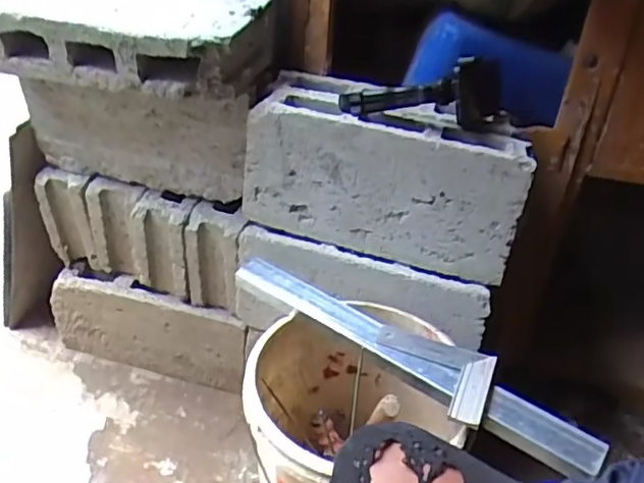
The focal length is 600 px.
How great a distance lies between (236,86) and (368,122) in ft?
0.637

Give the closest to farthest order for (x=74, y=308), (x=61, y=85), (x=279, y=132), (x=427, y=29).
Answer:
1. (x=279, y=132)
2. (x=61, y=85)
3. (x=427, y=29)
4. (x=74, y=308)

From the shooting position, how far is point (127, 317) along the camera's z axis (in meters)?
1.146

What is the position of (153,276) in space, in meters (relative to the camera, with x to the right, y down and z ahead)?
(-0.308, 0.064, 1.102)

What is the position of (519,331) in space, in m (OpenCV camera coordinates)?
(0.392, 0.179, 1.201)

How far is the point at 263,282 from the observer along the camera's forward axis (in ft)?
2.934

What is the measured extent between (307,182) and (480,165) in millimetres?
248

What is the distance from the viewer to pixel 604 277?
117.1 centimetres

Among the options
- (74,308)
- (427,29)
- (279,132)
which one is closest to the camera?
(279,132)

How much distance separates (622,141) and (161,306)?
2.786 feet

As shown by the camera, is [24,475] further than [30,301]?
No

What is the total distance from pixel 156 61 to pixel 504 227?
52.6cm

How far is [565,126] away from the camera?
0.989 m

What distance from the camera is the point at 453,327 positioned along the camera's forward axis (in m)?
0.922

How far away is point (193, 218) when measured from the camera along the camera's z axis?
39.52 inches

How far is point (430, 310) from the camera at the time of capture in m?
0.917

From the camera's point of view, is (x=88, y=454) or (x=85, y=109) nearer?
(x=85, y=109)

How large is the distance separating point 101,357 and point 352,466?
0.940m

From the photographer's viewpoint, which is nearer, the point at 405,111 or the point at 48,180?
the point at 405,111

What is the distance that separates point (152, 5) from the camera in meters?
0.825

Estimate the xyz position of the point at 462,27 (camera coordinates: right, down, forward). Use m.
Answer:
(0.222, -0.340, 0.958)

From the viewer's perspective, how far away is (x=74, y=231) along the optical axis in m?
1.116

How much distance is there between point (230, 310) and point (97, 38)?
0.506 m
